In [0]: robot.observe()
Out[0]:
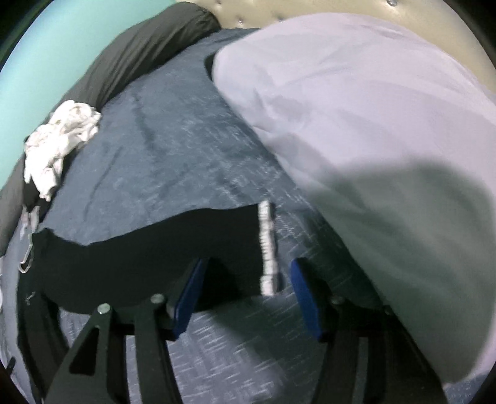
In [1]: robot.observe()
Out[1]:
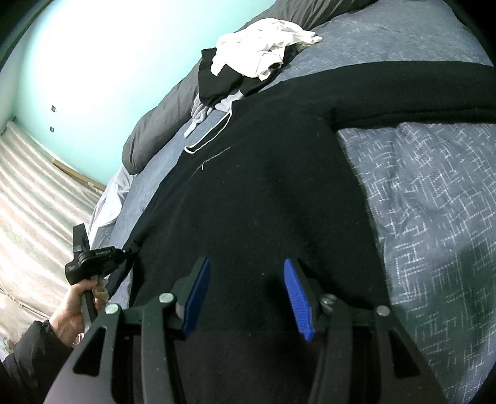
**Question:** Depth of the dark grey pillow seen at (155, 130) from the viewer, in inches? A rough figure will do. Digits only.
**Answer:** 34

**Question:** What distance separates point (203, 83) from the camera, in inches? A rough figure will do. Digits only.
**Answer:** 23

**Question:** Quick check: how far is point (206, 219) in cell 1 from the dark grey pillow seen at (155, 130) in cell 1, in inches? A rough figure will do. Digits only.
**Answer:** 35

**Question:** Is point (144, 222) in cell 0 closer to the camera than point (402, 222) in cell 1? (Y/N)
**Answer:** N

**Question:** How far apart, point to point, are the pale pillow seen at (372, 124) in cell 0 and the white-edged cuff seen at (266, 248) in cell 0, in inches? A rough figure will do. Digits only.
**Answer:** 4

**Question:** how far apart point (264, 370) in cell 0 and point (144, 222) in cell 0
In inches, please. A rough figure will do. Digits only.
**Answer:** 7

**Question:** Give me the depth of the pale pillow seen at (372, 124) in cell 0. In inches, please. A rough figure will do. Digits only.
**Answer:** 2

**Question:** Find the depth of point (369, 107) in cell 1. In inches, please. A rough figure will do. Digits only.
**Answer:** 5

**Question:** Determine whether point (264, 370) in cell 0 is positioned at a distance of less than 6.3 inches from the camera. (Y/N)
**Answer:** Y

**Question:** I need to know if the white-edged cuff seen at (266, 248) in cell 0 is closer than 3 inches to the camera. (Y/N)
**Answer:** N

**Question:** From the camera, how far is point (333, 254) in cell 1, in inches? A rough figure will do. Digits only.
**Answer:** 5

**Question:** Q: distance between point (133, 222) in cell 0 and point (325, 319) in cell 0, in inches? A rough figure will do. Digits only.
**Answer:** 8

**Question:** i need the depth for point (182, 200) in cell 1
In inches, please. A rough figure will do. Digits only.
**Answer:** 12

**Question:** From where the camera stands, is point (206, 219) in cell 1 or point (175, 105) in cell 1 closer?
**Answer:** point (206, 219) in cell 1

